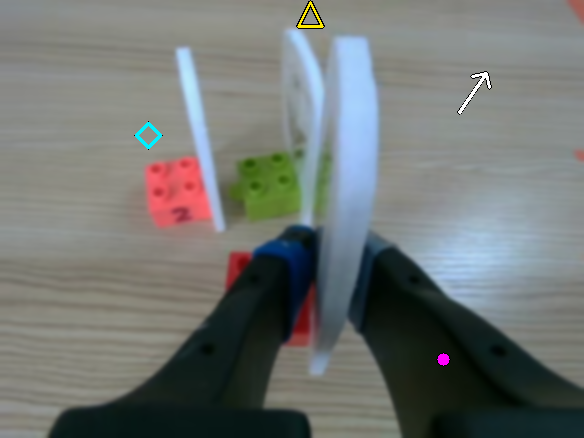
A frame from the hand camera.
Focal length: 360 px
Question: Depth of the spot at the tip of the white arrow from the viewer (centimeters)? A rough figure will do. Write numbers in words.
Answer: Twenty-nine centimetres.

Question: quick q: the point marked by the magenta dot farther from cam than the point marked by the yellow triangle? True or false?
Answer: False.

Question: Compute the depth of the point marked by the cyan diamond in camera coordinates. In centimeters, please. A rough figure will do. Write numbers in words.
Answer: Twenty-three centimetres.

